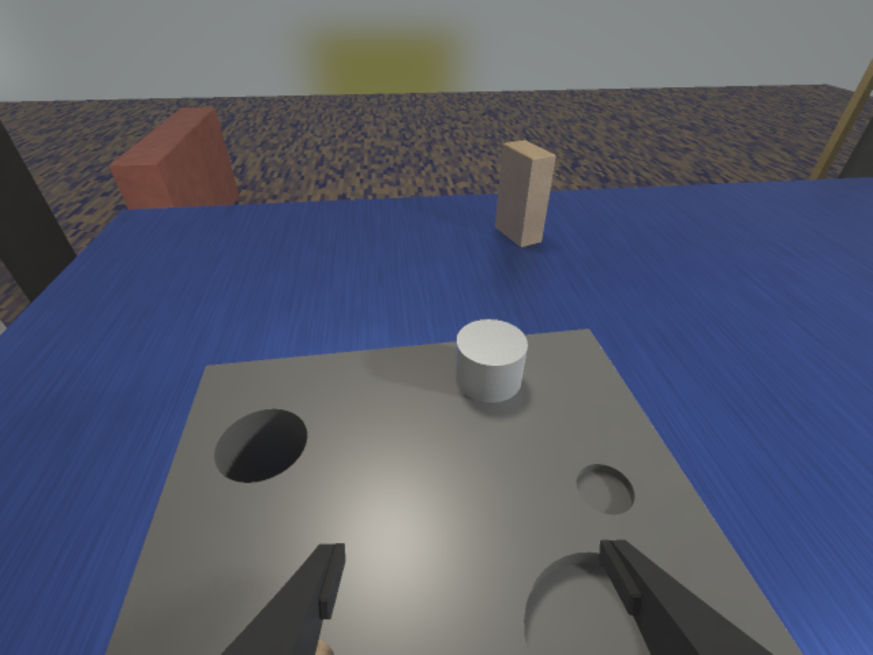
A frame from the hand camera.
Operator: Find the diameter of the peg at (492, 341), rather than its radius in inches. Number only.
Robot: 1.2
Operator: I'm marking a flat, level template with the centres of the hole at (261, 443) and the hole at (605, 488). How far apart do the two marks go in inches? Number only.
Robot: 5.4
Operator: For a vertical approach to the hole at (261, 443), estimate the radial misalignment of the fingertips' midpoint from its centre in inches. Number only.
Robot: 4.1
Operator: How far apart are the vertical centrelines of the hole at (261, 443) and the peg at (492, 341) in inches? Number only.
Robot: 4.1
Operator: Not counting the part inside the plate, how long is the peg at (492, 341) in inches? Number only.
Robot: 0.9
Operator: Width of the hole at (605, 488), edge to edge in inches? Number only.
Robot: 0.8
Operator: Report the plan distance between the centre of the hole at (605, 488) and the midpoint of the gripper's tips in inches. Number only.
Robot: 2.9
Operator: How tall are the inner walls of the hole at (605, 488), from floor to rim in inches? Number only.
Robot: 0.2
